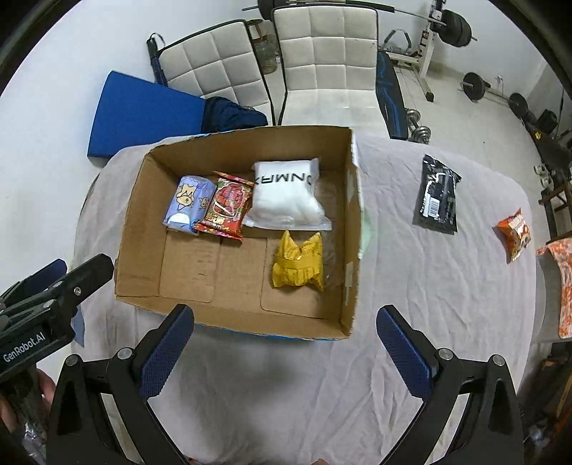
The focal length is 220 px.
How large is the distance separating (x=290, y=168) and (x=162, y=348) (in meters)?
0.281

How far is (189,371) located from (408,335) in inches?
14.95

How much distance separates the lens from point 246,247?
1.163 ft

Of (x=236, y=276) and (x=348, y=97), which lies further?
(x=348, y=97)

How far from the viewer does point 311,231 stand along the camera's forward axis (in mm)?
338

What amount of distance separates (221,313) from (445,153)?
50.3cm

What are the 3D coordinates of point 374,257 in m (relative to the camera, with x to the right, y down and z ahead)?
(0.140, 0.021, 0.321)

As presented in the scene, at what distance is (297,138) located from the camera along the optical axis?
11.16 inches

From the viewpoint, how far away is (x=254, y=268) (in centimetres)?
34.4

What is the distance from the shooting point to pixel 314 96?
0.796 m

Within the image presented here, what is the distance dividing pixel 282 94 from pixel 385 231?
0.921 metres

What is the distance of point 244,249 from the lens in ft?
1.163

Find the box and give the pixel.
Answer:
[352, 229]

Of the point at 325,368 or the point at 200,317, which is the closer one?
the point at 200,317

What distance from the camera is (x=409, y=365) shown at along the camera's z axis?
2.73 inches

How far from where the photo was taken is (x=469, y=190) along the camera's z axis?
30.6cm

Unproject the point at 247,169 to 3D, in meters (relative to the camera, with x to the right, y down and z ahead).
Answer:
(-0.067, -0.132, 0.371)

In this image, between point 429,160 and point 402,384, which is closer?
point 402,384
